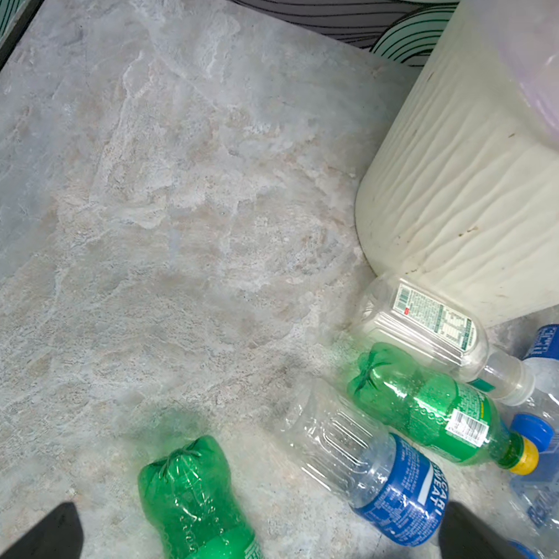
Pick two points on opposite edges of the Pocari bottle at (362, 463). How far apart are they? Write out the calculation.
Physical size ≈ 5.7 cm
Edge pixels: (338, 495), (388, 431)
Size in pixels = √((388 − 338)² + (495 − 431)²) = 81 px
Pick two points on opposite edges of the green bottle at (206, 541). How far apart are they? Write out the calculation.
Physical size ≈ 5.4 cm
Edge pixels: (166, 556), (249, 526)
Size in pixels = √((249 − 166)² + (556 − 526)²) = 88 px
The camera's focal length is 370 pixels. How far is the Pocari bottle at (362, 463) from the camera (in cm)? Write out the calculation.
Depth = focal length × physical size / size in pixels = 370 × 5.7 / 81 = 26.0 cm
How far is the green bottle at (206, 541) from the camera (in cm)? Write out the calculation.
Depth = focal length × physical size / size in pixels = 370 × 5.4 / 88 = 22.7 cm
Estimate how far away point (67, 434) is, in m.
0.285
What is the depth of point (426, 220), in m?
0.302
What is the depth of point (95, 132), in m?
0.382
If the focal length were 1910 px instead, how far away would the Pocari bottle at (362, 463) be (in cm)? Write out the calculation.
Depth = focal length × physical size / size in pixels = 1910 × 5.7 / 81 = 134.4 cm
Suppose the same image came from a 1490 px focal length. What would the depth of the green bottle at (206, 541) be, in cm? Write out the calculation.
Depth = focal length × physical size / size in pixels = 1490 × 5.4 / 88 = 91.4 cm
